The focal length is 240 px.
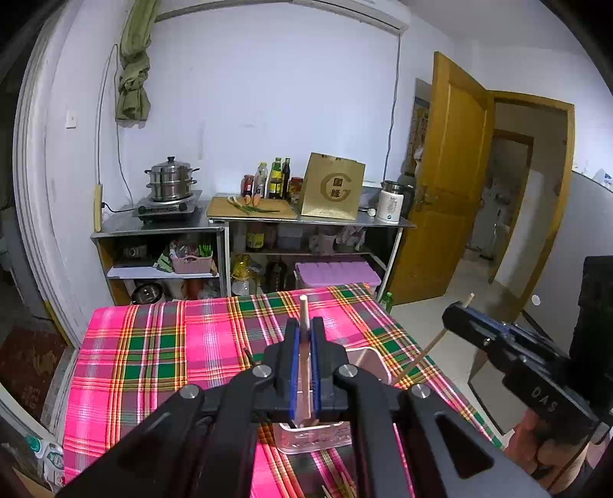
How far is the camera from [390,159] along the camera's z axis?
156.1 cm

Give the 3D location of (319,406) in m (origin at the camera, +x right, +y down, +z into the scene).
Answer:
(0.006, 0.048, 0.069)

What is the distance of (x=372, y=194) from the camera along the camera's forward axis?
1.402 metres

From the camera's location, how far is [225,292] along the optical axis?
4.067 ft

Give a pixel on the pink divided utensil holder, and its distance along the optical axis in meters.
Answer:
(314,441), 0.262 meters

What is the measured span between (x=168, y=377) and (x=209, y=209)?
2.898 ft

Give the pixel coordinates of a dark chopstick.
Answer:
(248, 354)

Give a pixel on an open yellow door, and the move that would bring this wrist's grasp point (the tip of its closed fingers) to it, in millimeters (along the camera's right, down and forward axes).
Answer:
(441,184), offset (938, -571, 1212)

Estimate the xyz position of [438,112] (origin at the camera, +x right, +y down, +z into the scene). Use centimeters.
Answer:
(84.8, -94.3, 107.2)

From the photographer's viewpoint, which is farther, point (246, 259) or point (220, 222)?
point (246, 259)

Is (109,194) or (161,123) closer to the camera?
(109,194)

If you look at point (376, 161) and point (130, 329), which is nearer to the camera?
point (130, 329)

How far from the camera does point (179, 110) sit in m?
1.055

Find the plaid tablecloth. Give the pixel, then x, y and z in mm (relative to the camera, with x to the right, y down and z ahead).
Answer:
[153, 364], at (-290, 196, 360)

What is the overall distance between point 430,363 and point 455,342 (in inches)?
56.19

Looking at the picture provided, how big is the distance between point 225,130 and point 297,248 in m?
0.897

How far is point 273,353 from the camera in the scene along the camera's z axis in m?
0.090

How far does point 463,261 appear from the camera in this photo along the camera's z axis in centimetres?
290.8

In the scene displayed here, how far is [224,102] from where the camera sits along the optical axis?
1.117 m

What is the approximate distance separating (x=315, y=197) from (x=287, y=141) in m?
0.514

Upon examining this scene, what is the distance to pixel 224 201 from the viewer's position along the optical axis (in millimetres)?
1195

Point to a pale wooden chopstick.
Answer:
(304,308)

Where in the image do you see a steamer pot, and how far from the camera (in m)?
[171, 184], 0.996 m
